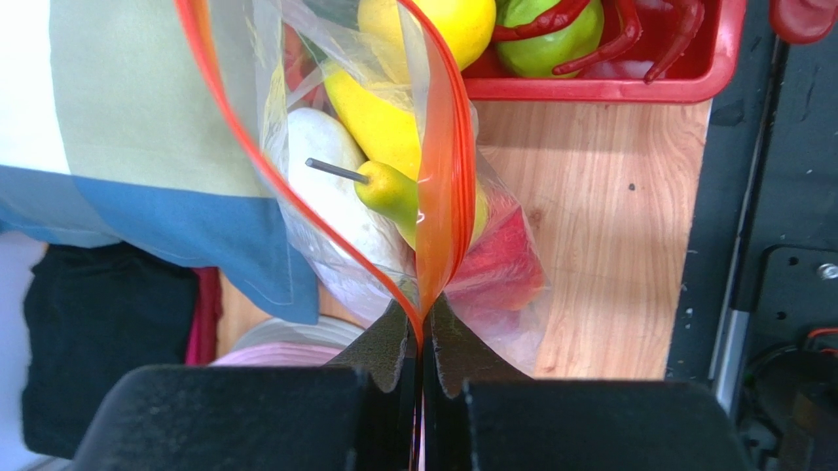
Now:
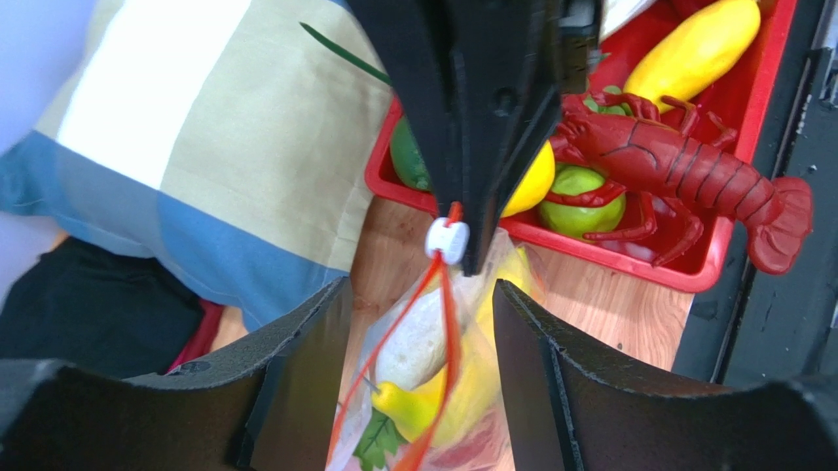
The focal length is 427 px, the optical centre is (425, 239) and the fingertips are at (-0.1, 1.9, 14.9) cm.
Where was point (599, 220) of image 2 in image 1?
[571, 44]
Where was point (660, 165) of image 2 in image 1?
out of view
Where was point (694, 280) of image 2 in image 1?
[703, 83]
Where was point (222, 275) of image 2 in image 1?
[175, 242]
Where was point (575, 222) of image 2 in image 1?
[542, 57]
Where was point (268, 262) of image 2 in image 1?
[217, 214]
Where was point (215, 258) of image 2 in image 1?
[161, 228]
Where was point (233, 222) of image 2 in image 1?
[161, 184]
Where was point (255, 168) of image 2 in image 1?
[155, 115]
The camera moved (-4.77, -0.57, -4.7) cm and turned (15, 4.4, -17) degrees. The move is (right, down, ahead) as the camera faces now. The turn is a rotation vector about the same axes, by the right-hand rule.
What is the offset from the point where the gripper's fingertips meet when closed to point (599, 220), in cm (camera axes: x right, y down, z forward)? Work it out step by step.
In image 1: (571, 44)
Lens distortion: small
Corrected for the turn = (571, 44) rotated by (-15, -4.4, 17) degrees = (557, 210)
Parallax in x = 557 - 599 = -42 px
Pixels from centre = 557 - 425 = 132 px
Depth = (focal length × move right - pixels from centre × move ahead) / parallax = (427 × (-4.77) - 132 × (-4.7)) / (-42) = (-2036.79 - (-620.4)) / (-42) = -1416.39 / (-42) = 33.7 cm
Right of the camera ≈ 13.9 cm
Down from the camera ≈ -1.6 cm
From the fingertips = (right, down, depth) - fingertips = (13.9, -1.6, 33.7) - (-0.1, 1.9, 14.9) = (14.0, -3.5, 18.8) cm
Between the fingers? no
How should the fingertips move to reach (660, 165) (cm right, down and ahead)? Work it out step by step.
In image 1: out of view, so can't triangulate
Estimated depth ≈ 30.8 cm
Right of the camera ≈ 17.2 cm
Down from the camera ≈ -5.4 cm
From the fingertips = (right, down, depth) - fingertips = (17.2, -5.4, 30.8) - (-0.1, 1.9, 14.9) = (17.3, -7.3, 15.9) cm
Between the fingers? no
